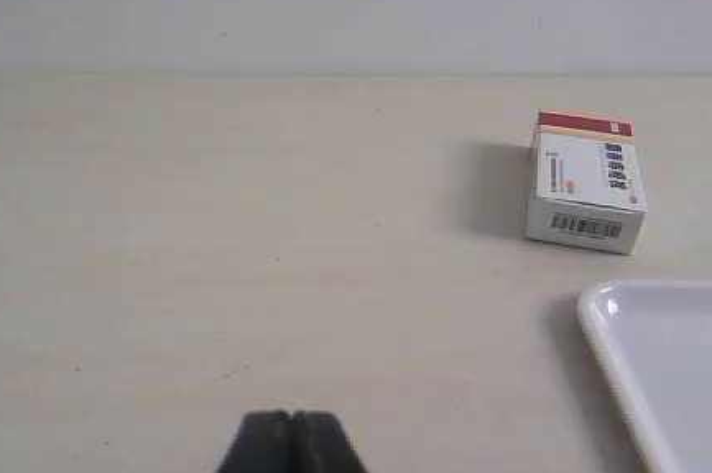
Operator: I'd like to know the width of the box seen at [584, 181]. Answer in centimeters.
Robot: About 6.2 centimeters
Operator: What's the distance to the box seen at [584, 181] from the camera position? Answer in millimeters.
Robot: About 470 millimeters
